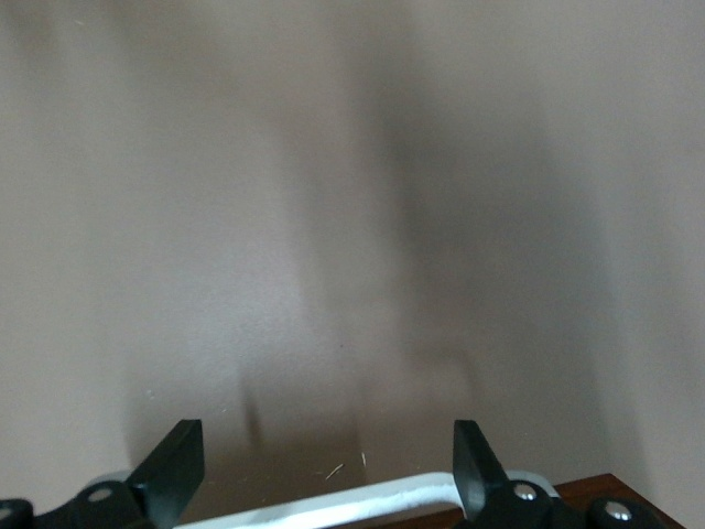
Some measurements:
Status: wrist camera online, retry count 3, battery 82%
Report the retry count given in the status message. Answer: 3
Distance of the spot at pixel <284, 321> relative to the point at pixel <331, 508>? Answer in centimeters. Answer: 16.4
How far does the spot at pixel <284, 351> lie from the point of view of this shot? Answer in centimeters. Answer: 32.3
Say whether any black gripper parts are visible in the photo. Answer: Yes, they are.
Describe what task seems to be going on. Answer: The gripper seems to be at or near a pale curved strip, but the exact task isn't clear.
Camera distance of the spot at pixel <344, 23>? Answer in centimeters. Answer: 32.3
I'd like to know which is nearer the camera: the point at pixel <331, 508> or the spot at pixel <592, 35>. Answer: point at pixel <331, 508>
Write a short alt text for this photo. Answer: Two black gripper fingers and a pale curved strip in front of a plain, shiny greyish surface.
